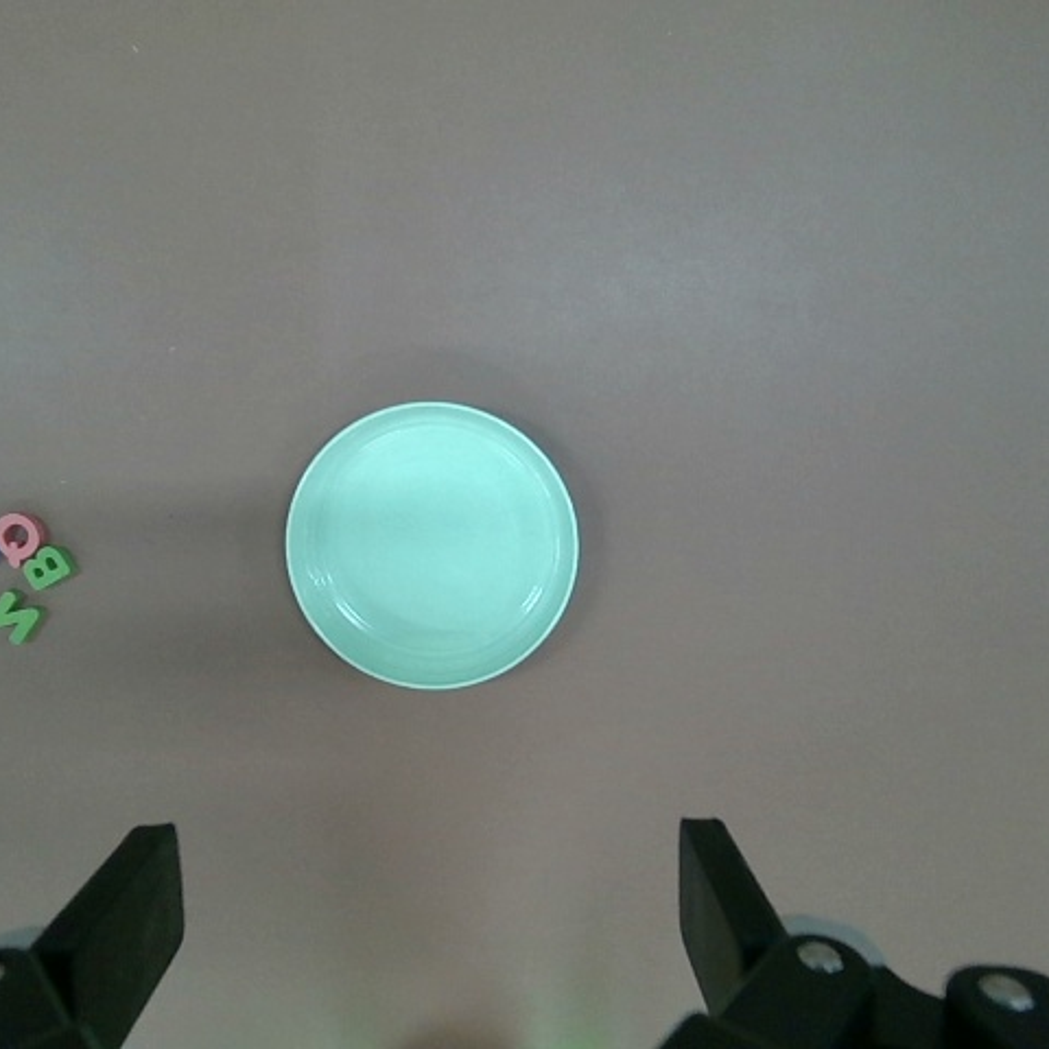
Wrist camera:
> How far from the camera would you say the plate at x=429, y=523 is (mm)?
592 millimetres.
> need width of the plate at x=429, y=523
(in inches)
7.8 inches.
